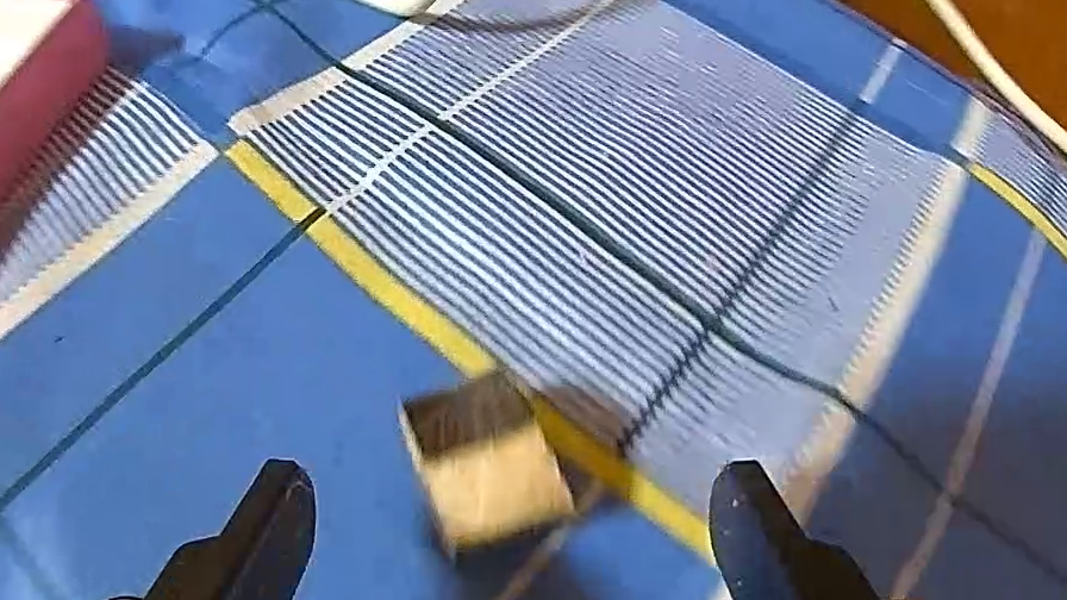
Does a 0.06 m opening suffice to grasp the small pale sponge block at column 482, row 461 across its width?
yes
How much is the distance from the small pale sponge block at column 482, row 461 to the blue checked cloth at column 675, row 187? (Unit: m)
About 0.107 m.
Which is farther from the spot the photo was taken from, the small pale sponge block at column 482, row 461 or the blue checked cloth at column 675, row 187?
The blue checked cloth, I'd say.
